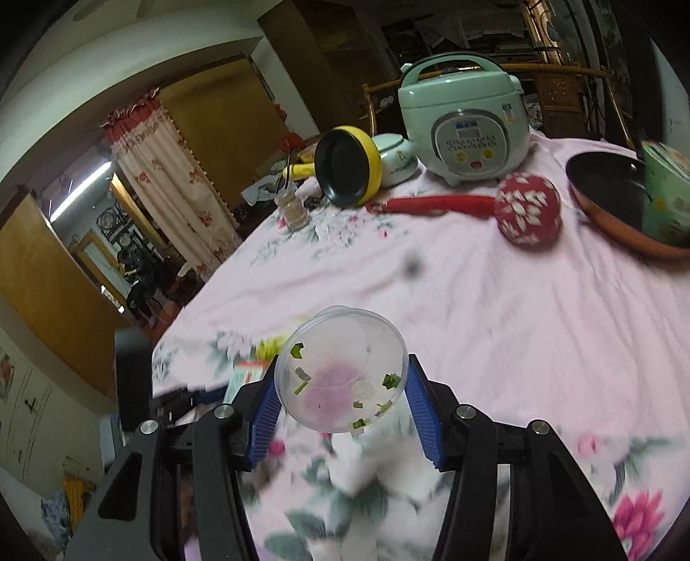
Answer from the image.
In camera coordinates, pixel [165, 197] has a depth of 1385 mm.
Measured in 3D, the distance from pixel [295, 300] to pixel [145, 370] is 224 mm.
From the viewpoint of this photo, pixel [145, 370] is 132 mm away.
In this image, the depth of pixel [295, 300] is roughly 342 mm.
